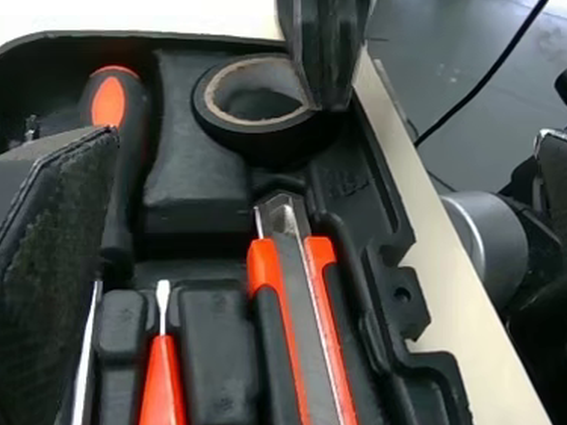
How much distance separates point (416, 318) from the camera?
173 millimetres

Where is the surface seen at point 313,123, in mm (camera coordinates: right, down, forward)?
(11, -33, 213)

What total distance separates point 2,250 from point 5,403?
0.016 meters

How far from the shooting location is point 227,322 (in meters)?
0.169

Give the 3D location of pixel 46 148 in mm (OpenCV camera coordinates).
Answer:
(-32, -9, 79)

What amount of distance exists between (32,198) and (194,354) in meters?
0.102

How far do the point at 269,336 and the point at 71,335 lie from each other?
9.4 cm

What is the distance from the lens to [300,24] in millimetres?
187

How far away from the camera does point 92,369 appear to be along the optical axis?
15.9 cm

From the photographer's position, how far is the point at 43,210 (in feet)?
0.227

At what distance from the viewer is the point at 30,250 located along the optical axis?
0.066 m

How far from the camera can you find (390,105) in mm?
309

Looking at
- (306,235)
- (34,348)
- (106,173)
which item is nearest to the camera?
(34,348)

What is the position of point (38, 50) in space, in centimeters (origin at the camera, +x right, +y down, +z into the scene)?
(-9.4, -6.3, 22.6)

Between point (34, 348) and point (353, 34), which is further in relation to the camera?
point (353, 34)

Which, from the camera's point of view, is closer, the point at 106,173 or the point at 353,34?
the point at 106,173

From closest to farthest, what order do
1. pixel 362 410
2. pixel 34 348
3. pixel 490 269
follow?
1. pixel 34 348
2. pixel 362 410
3. pixel 490 269

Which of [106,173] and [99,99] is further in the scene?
[99,99]

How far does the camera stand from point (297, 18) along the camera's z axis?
7.39 inches

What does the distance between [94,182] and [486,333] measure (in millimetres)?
174

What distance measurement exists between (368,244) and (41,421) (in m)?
0.129

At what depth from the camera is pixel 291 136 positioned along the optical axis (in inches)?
8.33

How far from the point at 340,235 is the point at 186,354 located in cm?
6.5
